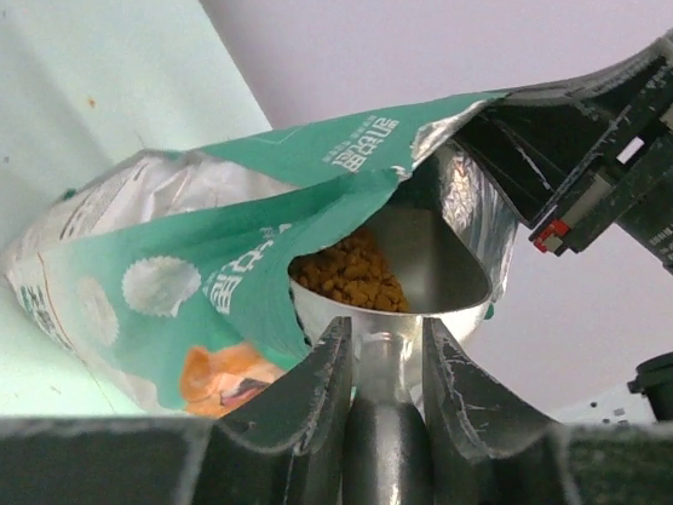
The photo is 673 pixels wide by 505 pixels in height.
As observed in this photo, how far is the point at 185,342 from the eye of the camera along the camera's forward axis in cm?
28.8

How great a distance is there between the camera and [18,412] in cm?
40.7

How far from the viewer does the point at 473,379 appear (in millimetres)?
95

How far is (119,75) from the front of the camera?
63.3cm

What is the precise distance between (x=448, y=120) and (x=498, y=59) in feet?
1.763

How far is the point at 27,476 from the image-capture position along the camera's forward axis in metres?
0.034

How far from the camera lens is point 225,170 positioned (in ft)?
0.938

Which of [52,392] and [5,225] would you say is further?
[5,225]

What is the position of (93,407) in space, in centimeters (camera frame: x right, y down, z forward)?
(-19.6, 12.7, 44.6)

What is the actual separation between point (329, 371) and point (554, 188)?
178mm

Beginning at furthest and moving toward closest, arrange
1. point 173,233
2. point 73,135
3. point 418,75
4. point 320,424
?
1. point 418,75
2. point 73,135
3. point 173,233
4. point 320,424

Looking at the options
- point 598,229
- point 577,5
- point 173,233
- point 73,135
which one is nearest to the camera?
point 598,229

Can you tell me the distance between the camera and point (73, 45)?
0.602 meters

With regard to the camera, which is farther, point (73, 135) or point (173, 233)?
point (73, 135)

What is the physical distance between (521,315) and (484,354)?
0.092 metres

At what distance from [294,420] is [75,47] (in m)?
0.640

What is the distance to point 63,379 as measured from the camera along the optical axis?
1.444ft

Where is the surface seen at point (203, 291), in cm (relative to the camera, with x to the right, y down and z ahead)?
(-6.5, 2.0, 26.9)

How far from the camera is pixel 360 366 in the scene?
0.123 meters

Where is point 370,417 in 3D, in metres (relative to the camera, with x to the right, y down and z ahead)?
(0.007, 0.034, 0.106)

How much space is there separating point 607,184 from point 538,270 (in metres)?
0.576

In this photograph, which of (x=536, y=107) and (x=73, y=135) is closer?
(x=536, y=107)

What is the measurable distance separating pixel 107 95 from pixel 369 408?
1.959ft
